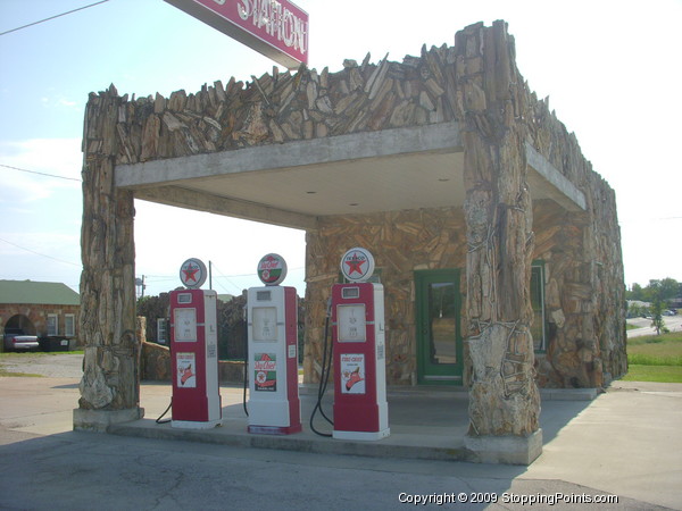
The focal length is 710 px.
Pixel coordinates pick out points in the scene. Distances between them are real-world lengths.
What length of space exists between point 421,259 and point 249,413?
18.7ft

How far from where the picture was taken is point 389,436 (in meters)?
8.64

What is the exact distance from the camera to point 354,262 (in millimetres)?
8555

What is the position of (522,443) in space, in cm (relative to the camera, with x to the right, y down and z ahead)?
(191, 198, 752)

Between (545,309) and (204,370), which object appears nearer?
(204,370)

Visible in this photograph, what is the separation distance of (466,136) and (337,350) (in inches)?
116

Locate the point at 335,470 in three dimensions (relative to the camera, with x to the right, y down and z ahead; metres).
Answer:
(-0.05, 2.30, 7.61)

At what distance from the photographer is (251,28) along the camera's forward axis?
11305 mm

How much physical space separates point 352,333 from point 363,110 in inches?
110

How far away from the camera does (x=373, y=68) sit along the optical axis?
9.04 meters

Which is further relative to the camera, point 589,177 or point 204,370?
point 589,177

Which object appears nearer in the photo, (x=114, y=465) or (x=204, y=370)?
(x=114, y=465)

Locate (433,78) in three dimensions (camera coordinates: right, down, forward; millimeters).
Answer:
(1115, -2128, 8586)

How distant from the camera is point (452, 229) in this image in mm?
13531

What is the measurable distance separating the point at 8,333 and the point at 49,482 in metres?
38.2

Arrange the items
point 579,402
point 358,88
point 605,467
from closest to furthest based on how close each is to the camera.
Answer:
point 605,467, point 358,88, point 579,402

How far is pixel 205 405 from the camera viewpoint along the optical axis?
9680 mm

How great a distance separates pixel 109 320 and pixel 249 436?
2895mm

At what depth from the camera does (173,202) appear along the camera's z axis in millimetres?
11172

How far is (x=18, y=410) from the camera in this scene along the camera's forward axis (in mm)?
12859

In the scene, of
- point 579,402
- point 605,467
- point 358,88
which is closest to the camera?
point 605,467

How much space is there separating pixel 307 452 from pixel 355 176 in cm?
408

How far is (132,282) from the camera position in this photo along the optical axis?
10.7 meters
